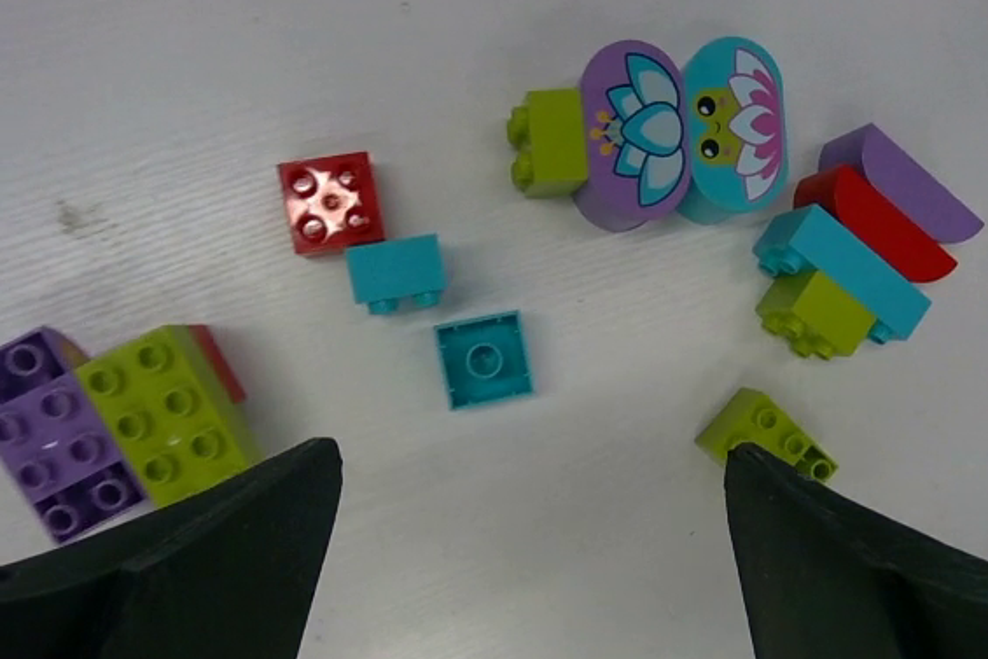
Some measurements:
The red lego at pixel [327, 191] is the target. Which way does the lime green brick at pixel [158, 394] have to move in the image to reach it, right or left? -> right
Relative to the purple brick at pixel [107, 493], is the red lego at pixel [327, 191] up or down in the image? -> up
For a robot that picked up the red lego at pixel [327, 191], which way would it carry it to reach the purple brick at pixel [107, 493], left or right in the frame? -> left
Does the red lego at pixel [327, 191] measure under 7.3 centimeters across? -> yep
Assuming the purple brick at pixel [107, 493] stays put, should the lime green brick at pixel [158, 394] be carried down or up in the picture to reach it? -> down
